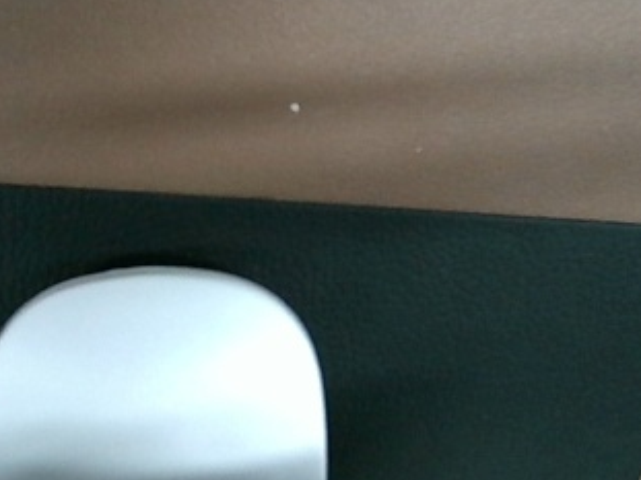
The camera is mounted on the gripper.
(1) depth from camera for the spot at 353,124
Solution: 131 millimetres
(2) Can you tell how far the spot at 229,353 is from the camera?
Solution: 129 millimetres
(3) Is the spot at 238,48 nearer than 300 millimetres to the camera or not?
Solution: yes
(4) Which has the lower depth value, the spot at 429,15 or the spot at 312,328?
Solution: the spot at 429,15
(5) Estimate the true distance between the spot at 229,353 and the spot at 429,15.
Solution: 61 millimetres
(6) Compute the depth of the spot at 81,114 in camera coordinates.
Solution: 122 millimetres
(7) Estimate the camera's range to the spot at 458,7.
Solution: 126 millimetres
